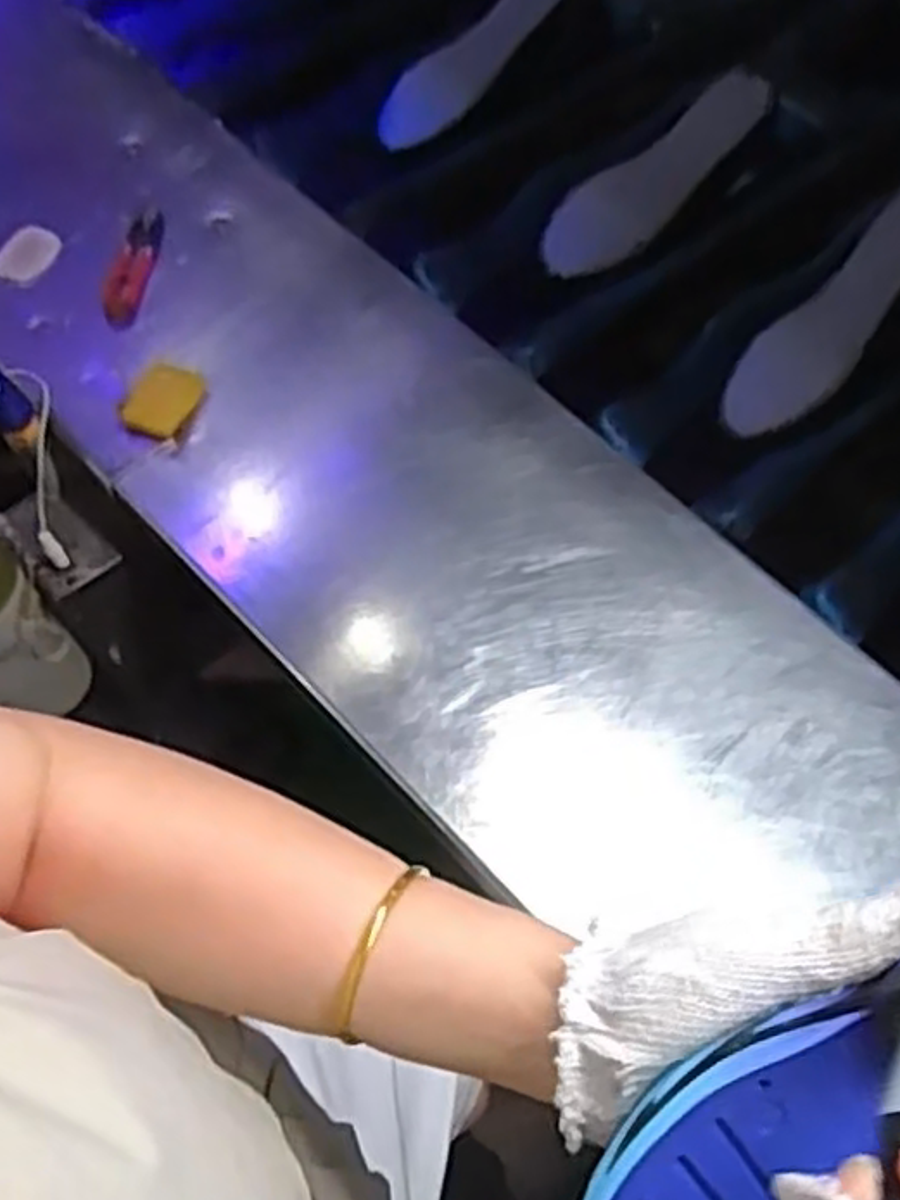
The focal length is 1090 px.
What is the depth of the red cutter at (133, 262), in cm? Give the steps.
Opposite edges: (155, 209), (111, 327)
Physical size across the view: about 8.3 cm
Size in the image = sqrt((155 - 111)^2 + (327 - 209)^2) = 126 px
Distance from the camera = focal length * physical size / size in the image = 1090 * 8.3 / 126 = 71.8 cm
